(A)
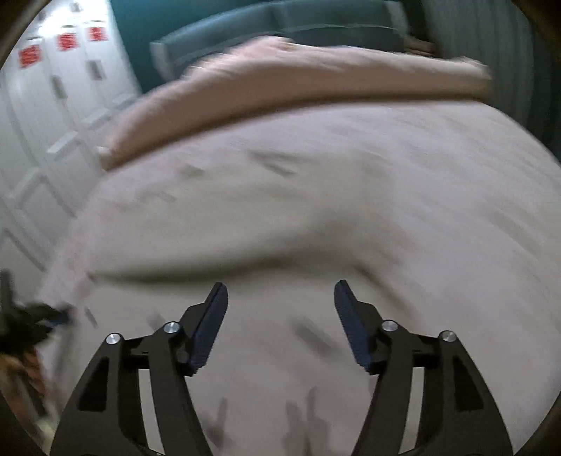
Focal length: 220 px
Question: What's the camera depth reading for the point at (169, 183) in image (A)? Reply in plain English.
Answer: The distance between the lens and the point at (169, 183) in image (A) is 0.394 m.

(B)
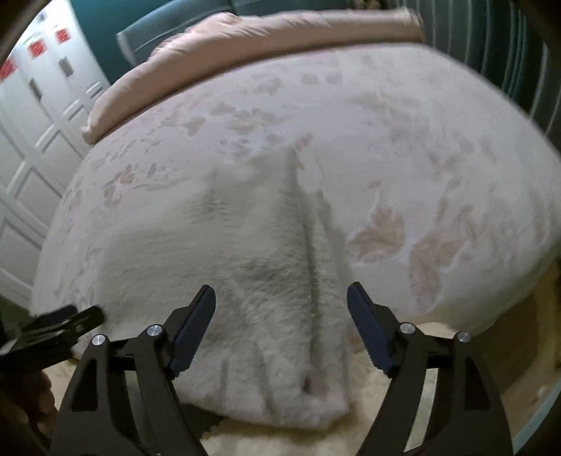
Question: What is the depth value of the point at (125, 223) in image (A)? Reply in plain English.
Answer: By my estimate, the point at (125, 223) in image (A) is 0.338 m from the camera.

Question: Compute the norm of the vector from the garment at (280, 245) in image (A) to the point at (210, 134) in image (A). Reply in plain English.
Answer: Measured point to point, the garment at (280, 245) in image (A) and the point at (210, 134) in image (A) are 0.446 m apart.

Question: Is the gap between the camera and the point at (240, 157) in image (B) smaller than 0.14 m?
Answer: No

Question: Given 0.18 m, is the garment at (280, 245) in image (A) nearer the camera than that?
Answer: No

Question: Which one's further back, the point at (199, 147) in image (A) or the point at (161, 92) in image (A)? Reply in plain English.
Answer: Seen from the camera, of the point at (199, 147) in image (A) and the point at (161, 92) in image (A) the further one is the point at (161, 92) in image (A).

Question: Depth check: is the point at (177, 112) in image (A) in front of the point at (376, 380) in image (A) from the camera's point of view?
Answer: No

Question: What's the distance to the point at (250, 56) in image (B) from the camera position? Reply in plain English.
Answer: In camera coordinates, the point at (250, 56) in image (B) has a depth of 0.622 m.

